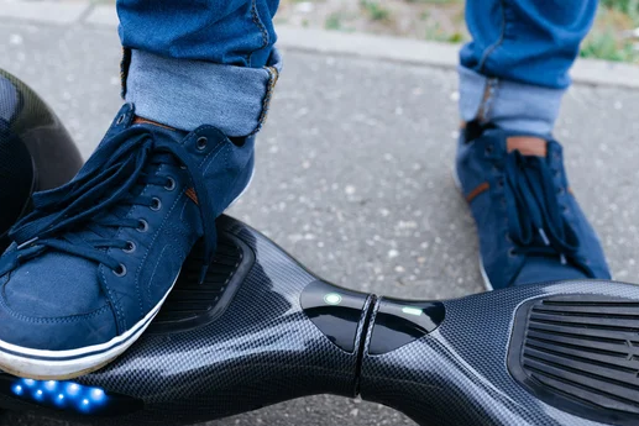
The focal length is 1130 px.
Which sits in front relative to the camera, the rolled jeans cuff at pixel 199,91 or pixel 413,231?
The rolled jeans cuff at pixel 199,91
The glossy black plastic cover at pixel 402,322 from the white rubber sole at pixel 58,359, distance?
9.5 inches
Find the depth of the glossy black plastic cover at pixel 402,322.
31.7 inches
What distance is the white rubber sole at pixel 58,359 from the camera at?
29.8 inches
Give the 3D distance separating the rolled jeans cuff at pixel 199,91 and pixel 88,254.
5.8 inches
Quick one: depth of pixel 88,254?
31.0 inches
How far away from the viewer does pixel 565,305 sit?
31.8 inches
